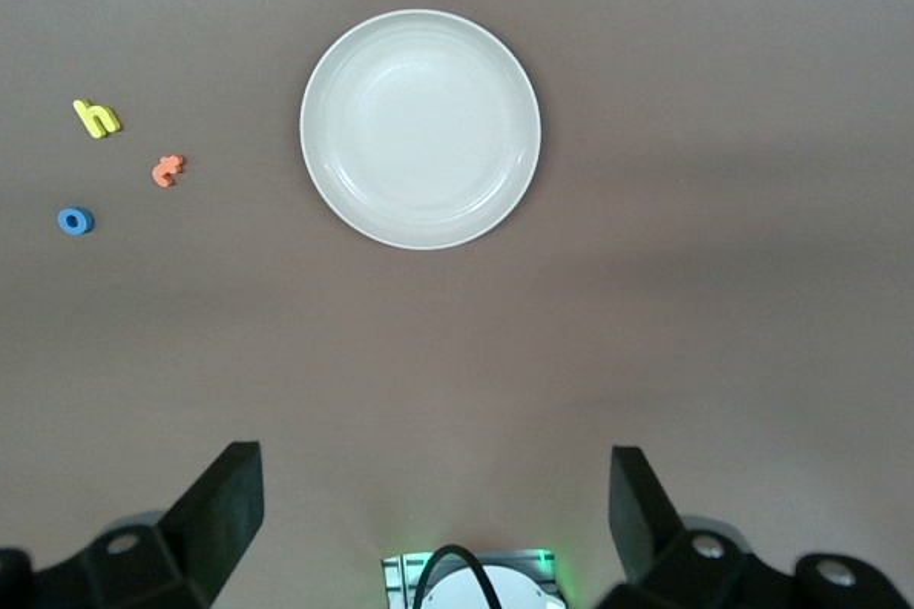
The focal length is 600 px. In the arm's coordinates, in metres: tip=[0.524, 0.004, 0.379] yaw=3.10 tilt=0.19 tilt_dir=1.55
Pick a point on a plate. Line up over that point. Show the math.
Plate: pixel (420, 125)
Going straight down, the gripper lands at: (461, 180)
Gap right in the picture ≈ -0.033 m
Gap up in the picture ≈ 0.049 m
Picture right, in the arm's axes = (cos(yaw), sin(yaw)) = (cos(3.10), sin(3.10)) = (-0.999, 0.042)
Picture up, in the arm's axes = (-sin(yaw), cos(yaw)) = (-0.042, -0.999)
Move = gap right × picture right + gap up × picture up = -0.033 × (-0.999, 0.042) + 0.049 × (-0.042, -0.999) = (0.031, -0.050) m
Target = tip + move = (0.524, 0.004) + (0.031, -0.050) = (0.555, -0.046) m
Length of the move = √(0.031² + (-0.050)²) = 0.059 m
Lined up already (within 0.02 m)? 0.059 ≥ 0.02, so no
